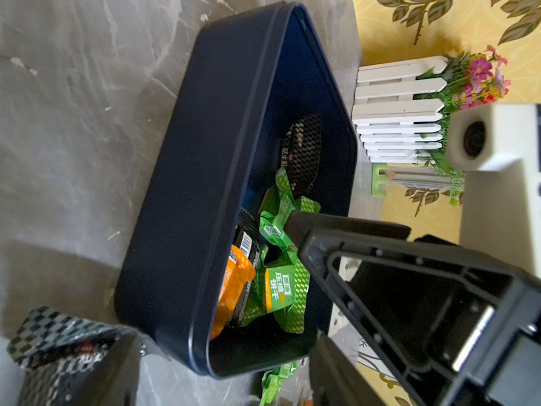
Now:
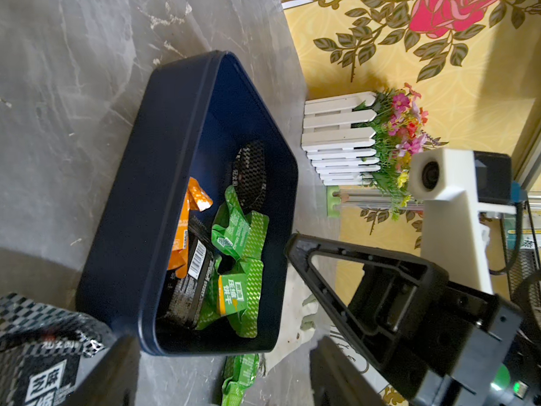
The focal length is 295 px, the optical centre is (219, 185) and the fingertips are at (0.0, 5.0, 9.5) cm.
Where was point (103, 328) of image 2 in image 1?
[145, 340]
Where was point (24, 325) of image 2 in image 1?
[58, 341]
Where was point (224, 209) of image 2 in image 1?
[272, 193]
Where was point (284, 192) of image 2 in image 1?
[339, 173]
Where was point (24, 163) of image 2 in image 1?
[53, 145]
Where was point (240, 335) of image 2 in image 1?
[286, 331]
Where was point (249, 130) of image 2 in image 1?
[304, 101]
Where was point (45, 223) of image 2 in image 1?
[79, 215]
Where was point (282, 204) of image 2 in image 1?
[336, 187]
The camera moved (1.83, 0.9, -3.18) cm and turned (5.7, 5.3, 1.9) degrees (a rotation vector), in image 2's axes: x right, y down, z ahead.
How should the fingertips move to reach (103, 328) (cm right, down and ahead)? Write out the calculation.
In image 1: (145, 340)
Lens distortion: small
Corrected for the turn = (145, 340) rotated by (-5.7, -5.3, -1.9) degrees = (116, 388)
Disparity in y = 388 - 328 = 60 px
Pixels from centre = 388 - 185 = 203 px
Depth = (focal length * move down - pixels from centre * move ahead) / disparity = (295 * 0.9 - 203 * (-3.18)) / 60 = (265.5 - (-645.54)) / 60 = 911.04 / 60 = 15.2 cm
Right of the camera ≈ -6.0 cm
Down from the camera ≈ 6.9 cm
From the fingertips = (right, down, depth) - fingertips = (-6.0, 6.9, 15.2) - (0.0, 5.0, 9.5) = (-6.0, 1.9, 5.7) cm
Between the fingers? no
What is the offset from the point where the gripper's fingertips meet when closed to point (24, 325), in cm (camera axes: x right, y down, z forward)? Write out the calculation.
In image 1: (58, 341)
Lens distortion: small
Corrected for the turn = (58, 341) rotated by (-5.7, -5.3, -1.9) degrees = (15, 398)
Disparity in y = 398 - 325 = 73 px
Pixels from centre = 398 - 185 = 213 px
Depth = (focal length * move down - pixels from centre * move ahead) / disparity = (295 * 0.9 - 213 * (-3.18)) / 73 = (265.5 - (-677.34)) / 73 = 942.84 / 73 = 12.9 cm
Right of the camera ≈ -8.6 cm
Down from the camera ≈ 5.8 cm
From the fingertips = (right, down, depth) - fingertips = (-8.6, 5.8, 12.9) - (0.0, 5.0, 9.5) = (-8.6, 0.8, 3.4) cm
Between the fingers? no
